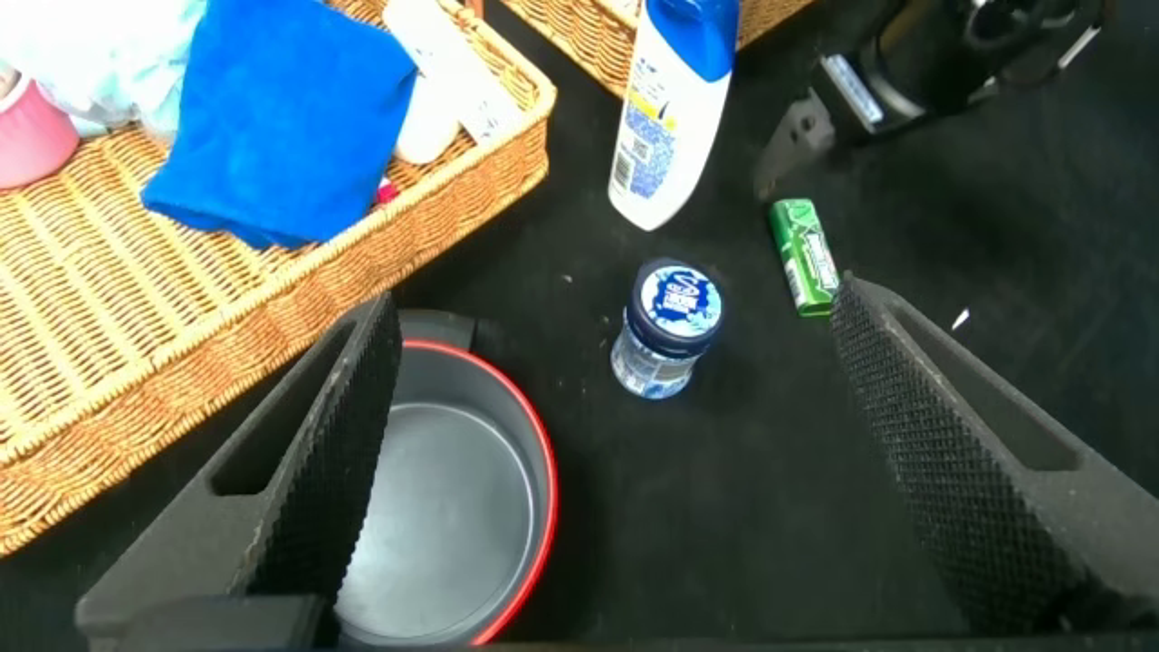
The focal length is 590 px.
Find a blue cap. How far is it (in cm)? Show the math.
Pixel: (674, 306)
Edge pixels: (633, 295), (717, 323)
Apparent span = √((717 − 633)² + (323 − 295)²) = 89 px
Physical span ≈ 4.3 cm
Depth = focal length × physical span ÷ apparent span = 590 × 4.3 ÷ 89 = 28.5 cm
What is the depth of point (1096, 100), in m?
0.495
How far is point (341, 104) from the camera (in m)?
0.362
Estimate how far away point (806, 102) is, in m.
0.313
